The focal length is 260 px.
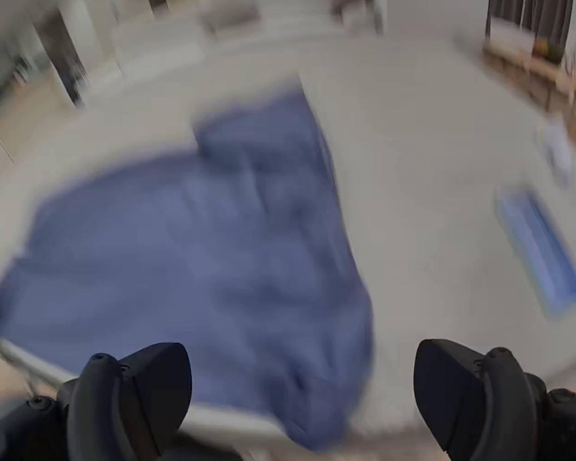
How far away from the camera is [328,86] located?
482mm

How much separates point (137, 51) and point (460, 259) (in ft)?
9.979

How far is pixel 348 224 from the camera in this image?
0.271m

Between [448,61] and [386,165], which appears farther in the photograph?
[448,61]

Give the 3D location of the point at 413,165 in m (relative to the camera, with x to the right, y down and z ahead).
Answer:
(0.163, -0.084, 0.307)

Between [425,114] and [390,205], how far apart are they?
23.4cm

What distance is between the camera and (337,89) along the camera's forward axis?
467 mm

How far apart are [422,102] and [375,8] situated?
5.414ft

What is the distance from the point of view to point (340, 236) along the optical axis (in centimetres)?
26.5

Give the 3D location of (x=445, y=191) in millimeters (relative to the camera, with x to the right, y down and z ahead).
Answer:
(191, -48, 275)

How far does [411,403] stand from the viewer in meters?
0.170

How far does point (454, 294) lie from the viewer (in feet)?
0.673

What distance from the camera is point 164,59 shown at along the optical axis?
6.386 feet

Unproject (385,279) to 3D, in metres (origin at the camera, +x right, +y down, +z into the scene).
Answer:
(0.090, 0.046, 0.228)

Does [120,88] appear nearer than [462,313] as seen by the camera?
No

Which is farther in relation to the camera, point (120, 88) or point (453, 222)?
point (120, 88)

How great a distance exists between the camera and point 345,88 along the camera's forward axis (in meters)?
0.468

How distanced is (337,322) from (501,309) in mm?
163

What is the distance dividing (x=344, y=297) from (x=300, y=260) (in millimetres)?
60

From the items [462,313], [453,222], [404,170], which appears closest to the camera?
[462,313]

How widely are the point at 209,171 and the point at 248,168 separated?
0.195ft

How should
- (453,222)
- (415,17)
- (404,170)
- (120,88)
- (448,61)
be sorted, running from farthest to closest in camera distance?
(120,88)
(415,17)
(448,61)
(404,170)
(453,222)

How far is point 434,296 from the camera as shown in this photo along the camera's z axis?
0.685 ft
